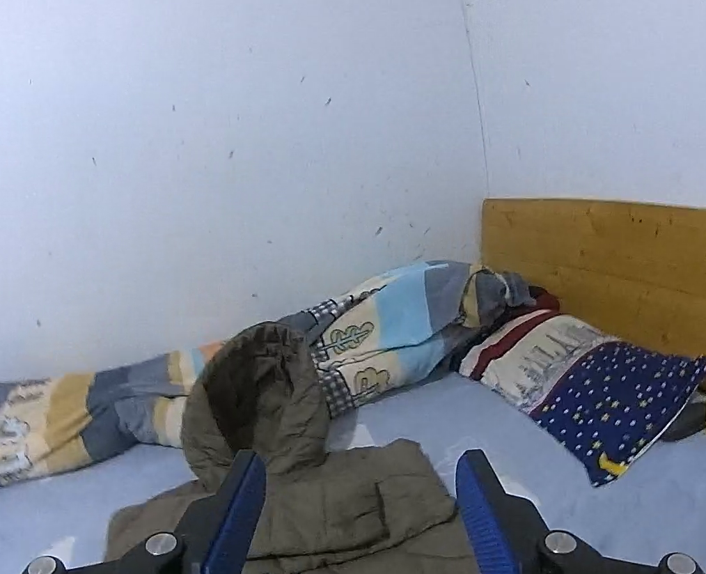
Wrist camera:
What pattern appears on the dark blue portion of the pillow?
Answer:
Small scattered stars and dots
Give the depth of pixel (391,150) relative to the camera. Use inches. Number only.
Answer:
54.9
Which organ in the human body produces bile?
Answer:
The liver produces bile.
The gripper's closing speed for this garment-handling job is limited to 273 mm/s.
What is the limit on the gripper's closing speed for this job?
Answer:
The gripper's closing speed is limited to 273 mm/s.
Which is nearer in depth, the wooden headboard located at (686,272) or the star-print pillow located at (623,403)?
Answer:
star-print pillow
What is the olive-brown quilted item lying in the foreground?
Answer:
It is a padded jacket with a hood.
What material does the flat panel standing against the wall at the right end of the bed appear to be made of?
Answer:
The panel appears to be made of wood.
